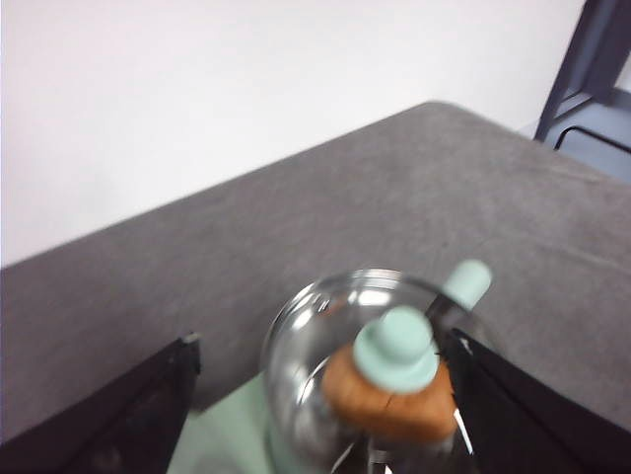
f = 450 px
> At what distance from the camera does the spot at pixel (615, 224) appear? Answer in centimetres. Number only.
64.4
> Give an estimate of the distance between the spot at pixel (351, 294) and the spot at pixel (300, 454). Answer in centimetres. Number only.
12.1
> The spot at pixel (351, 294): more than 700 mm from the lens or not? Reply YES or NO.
NO.
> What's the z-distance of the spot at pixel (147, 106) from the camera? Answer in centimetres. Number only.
51.3
